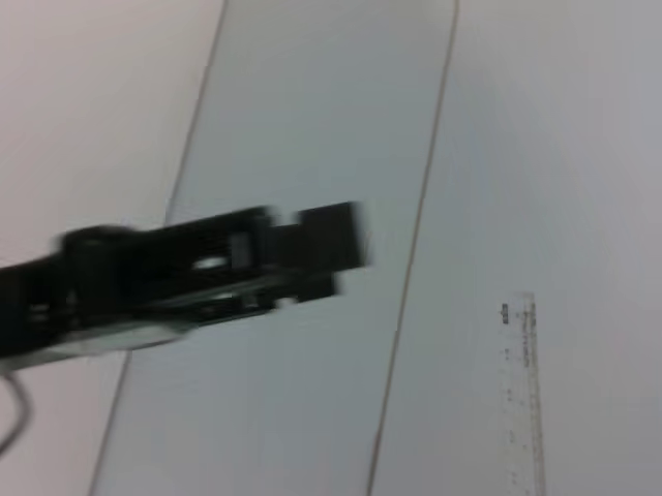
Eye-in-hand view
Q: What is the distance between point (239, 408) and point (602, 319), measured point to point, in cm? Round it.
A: around 37 centimetres
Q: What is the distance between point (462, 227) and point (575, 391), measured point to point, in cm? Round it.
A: around 17 centimetres
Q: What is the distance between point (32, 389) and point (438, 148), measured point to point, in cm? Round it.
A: around 51 centimetres
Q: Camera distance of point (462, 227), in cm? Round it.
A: around 55 centimetres
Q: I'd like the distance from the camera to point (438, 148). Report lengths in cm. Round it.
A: around 59 centimetres
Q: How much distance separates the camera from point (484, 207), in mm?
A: around 544 millimetres
